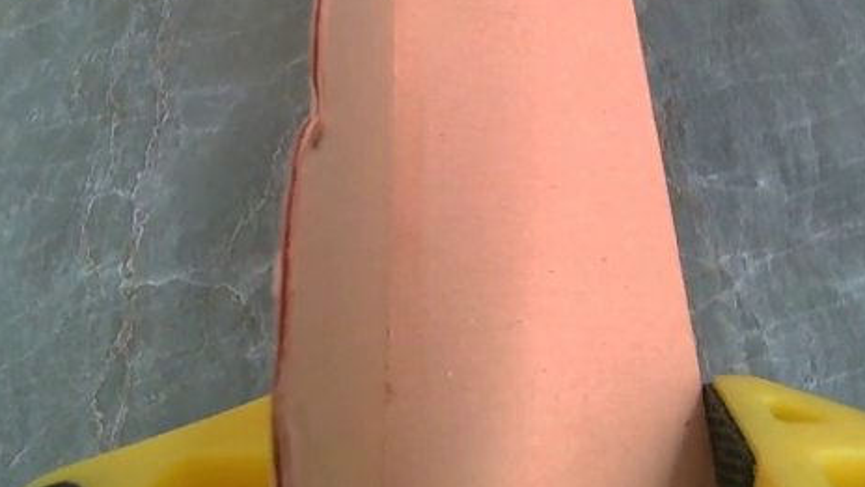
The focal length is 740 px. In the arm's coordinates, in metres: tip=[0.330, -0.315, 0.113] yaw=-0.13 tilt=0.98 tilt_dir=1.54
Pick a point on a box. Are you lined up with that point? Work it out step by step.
Box: at (491, 174)
Going straight down, the gripper lands at: (546, 409)
Error right in the picture ≈ -0.004 m
Error up in the picture ≈ 0.027 m
Picture right, in the arm's axes = (cos(yaw), sin(yaw)) = (cos(-0.13), sin(-0.13)) = (0.992, -0.130)
Picture up, in the arm's axes = (-sin(yaw), cos(yaw)) = (0.130, 0.992)
Move = error right × picture right + error up × picture up = -0.004 × (0.992, -0.130) + 0.027 × (0.130, 0.992) = (0.000, 0.027) m
Target = tip + move = (0.330, -0.315) + (0.000, 0.027) = (0.330, -0.288) m
Distance to move = √(0.000² + 0.027²) = 0.027 m
Lined up (within 0.02 m)? 0.027 ≥ 0.02, so no
